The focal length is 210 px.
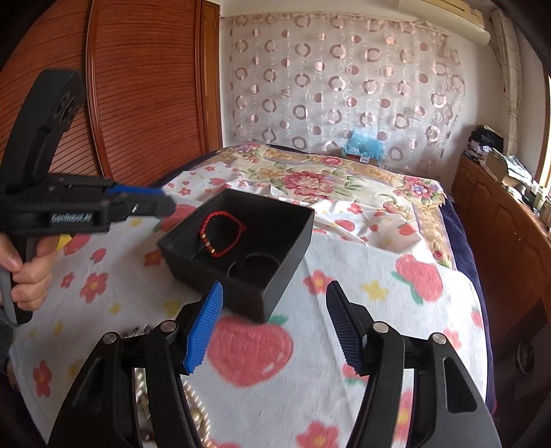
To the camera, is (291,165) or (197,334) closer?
(197,334)

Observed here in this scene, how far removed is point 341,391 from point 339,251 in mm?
171

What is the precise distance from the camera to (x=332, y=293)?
105 mm

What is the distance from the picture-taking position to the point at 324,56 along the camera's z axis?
1337mm

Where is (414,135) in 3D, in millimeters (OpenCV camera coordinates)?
(1234, -848, 1426)

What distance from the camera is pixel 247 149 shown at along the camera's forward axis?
1.314 metres

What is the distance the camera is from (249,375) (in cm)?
14.8

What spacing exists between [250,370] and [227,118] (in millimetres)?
2366

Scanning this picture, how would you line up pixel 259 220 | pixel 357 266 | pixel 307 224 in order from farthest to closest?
pixel 259 220 > pixel 357 266 > pixel 307 224

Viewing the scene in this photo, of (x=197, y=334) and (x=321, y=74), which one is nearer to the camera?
(x=197, y=334)

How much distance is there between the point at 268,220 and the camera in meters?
0.266

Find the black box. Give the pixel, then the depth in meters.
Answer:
(290, 254), 0.188 meters

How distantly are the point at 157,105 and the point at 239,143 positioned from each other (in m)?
1.420

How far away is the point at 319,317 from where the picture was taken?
193 mm

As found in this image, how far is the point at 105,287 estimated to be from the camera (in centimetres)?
20.7

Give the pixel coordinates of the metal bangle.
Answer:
(255, 264)

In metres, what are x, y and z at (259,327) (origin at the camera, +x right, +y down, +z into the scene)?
(-0.014, 0.089, 0.185)

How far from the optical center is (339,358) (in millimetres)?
158

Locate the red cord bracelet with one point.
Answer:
[222,238]

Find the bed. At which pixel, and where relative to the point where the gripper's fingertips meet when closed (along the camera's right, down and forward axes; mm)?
[376, 282], offset (117, 22, 94)

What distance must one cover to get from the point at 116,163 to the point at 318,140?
170.3 centimetres
